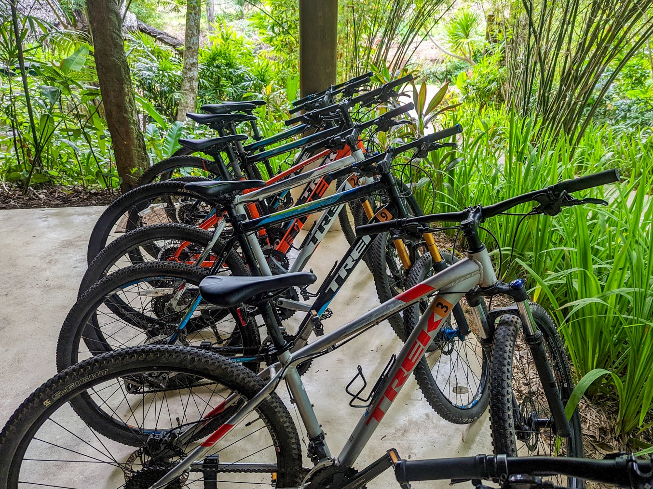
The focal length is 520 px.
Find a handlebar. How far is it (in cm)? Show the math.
Position in the image: (498, 205)
Opposite edges: (358, 233), (619, 176)
Apparent size = sqrt((619 - 358)^2 + (233 - 176)^2) = 267 px
Physical size: about 62.3 cm
Depth = focal length * physical size / apparent size = 520 * 62.3 / 267 = 121.3 cm
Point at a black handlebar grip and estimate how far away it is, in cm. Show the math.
Position in the image: (442, 469)
Opposite edges: (395, 471), (485, 466)
Apparent size = sqrt((485 - 395)^2 + (471 - 466)^2) = 90 px
Physical size: about 13.4 cm
Depth = focal length * physical size / apparent size = 520 * 13.4 / 90 = 77.4 cm
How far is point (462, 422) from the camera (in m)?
1.882
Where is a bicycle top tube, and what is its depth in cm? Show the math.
Position in the image: (310, 206)
Opposite edges: (241, 228), (383, 185)
Apparent size = sqrt((383 - 241)^2 + (228 - 185)^2) = 148 px
Physical size: about 47.3 cm
Depth = focal length * physical size / apparent size = 520 * 47.3 / 148 = 166.2 cm
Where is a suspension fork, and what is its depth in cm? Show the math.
Position in the image: (540, 358)
Opposite edges: (516, 280), (566, 435)
Apparent size = sqrt((566 - 516)^2 + (435 - 280)^2) = 163 px
Physical size: about 43.0 cm
Depth = focal length * physical size / apparent size = 520 * 43.0 / 163 = 137.2 cm
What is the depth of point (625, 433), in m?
1.759
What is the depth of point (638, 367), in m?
1.630
